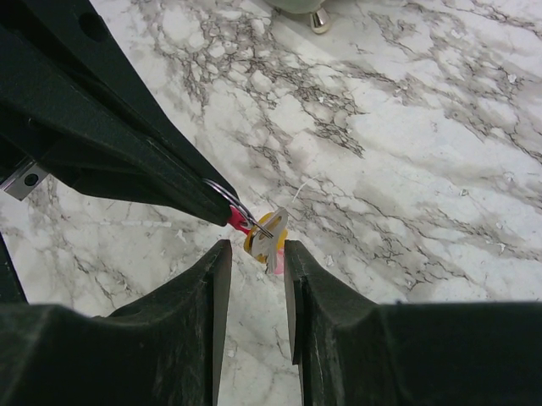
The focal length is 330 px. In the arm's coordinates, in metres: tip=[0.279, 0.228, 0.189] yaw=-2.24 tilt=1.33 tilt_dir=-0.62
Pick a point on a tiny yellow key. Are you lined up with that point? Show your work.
Tiny yellow key: pixel (262, 247)
Spot straight below the gripper: (257, 245)
Gap right in the image ≈ 0.002 m
Gap up in the image ≈ -0.001 m
Image right, in the arm's axes = (cos(yaw), sin(yaw)) = (cos(-2.24), sin(-2.24)) = (-0.620, -0.784)
Image up, in the arm's axes = (-sin(yaw), cos(yaw)) = (0.784, -0.620)
Move = gap right × image right + gap up × image up = 0.002 × (-0.620, -0.784) + (-0.001) × (0.784, -0.620) = (-0.002, -0.001) m
New position = tip + move = (0.279, 0.228) + (-0.002, -0.001) = (0.277, 0.227) m
Length of the move = √((-0.002)² + (-0.001)²) = 0.002 m
Lined up (within 0.02 m)? 0.002 < 0.02, so yes
